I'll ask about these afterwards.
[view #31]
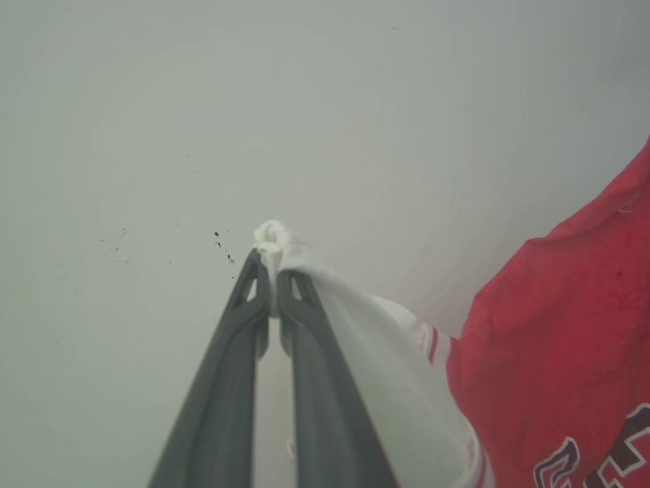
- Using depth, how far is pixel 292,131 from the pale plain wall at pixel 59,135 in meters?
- I'd say 0.217 m.
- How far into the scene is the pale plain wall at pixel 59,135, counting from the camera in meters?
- Maybe 0.269 m.
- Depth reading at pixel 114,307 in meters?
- It's 0.290 m away.
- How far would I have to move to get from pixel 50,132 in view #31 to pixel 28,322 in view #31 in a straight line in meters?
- Best guess: 0.175 m.
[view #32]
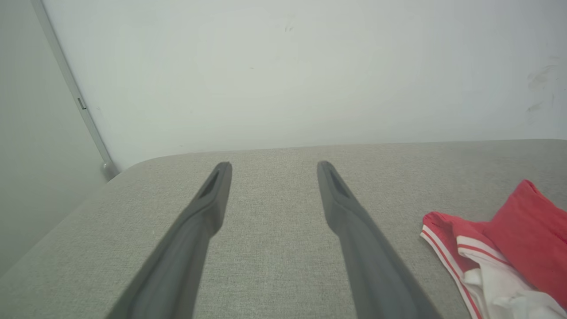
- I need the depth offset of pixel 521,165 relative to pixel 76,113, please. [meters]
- Depth difference is -0.303 m.
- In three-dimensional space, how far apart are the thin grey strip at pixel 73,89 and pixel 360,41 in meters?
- Roughly 0.880 m in a straight line.
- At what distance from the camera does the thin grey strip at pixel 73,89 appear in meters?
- It's roughly 0.654 m from the lens.
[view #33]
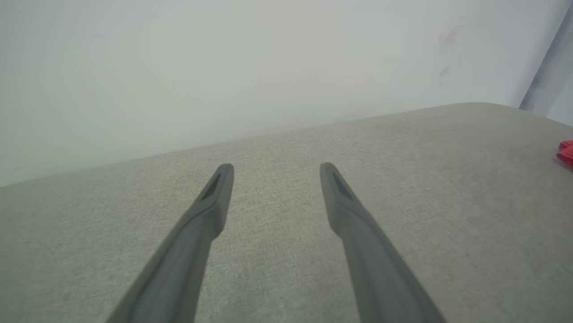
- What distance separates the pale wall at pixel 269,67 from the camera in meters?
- Roughly 0.499 m.
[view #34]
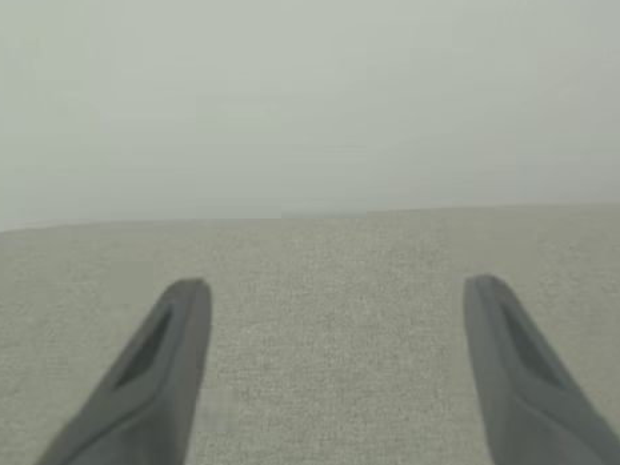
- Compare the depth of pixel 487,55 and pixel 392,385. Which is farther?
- Pixel 487,55.
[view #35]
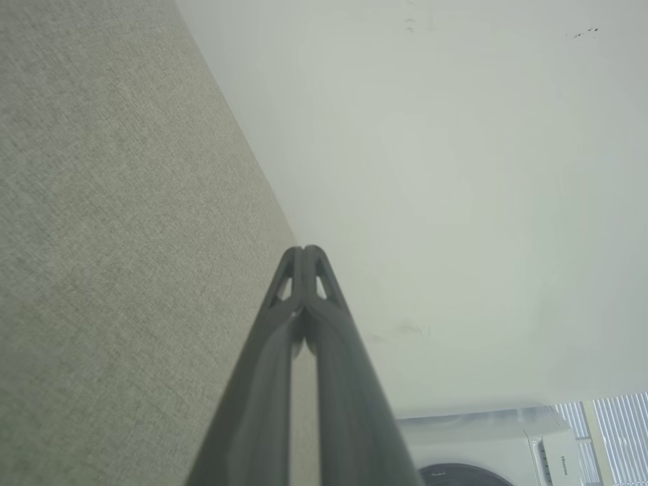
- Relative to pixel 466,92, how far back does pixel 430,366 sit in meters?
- I'd say 0.484 m.
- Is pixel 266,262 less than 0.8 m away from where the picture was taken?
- Yes
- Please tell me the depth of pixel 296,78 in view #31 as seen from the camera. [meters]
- I'd say 0.318 m.
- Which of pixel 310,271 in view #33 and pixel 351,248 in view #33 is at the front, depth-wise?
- Pixel 351,248 in view #33 is in front.
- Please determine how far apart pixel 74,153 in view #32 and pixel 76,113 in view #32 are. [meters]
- Estimated: 0.131 m.
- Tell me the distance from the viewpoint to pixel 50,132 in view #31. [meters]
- Maybe 0.267 m.
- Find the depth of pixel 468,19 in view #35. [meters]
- Depth: 0.483 m.
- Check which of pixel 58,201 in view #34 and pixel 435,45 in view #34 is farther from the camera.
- Pixel 58,201 in view #34 is the more distant one.
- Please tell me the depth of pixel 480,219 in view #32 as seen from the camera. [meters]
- That's 0.264 m.
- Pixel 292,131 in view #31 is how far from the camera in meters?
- About 0.322 m from the camera.
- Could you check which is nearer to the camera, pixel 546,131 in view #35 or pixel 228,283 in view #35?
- The closer one is pixel 228,283 in view #35.
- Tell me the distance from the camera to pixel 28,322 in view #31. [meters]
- Around 0.269 m.
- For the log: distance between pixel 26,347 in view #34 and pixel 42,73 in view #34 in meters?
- I get 0.417 m.
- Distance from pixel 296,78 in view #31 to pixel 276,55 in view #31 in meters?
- It's about 0.029 m.
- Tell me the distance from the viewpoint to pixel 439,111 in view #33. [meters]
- Its depth is about 0.438 m.
